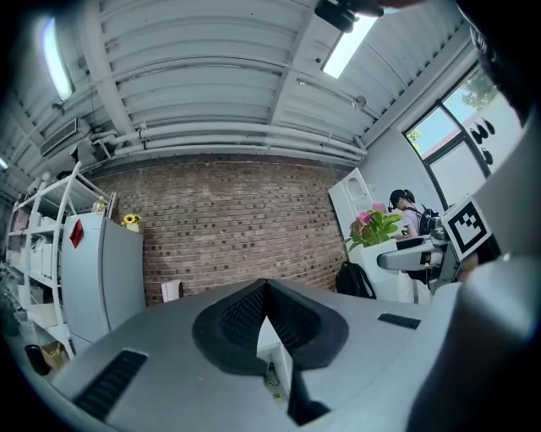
which one closer to camera, the surface at [292, 180] or the flowers at [372, 225]? flowers at [372, 225]
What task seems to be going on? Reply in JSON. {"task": "unclear", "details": "the gripper is in a workshop-like room and isn't clearly handling any object"}
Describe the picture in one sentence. A fisheye view past a dark gripper shows a room with a brick wall, a white ceiling with pipes, a fridge and shelves on the left, and a person near pink flowers and windows on the right.
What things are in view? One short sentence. A gripper, a brick wall, a fridge, white shelves, flowers, a black backpack, a person, a black-and-white marker, windows and ceiling lights.
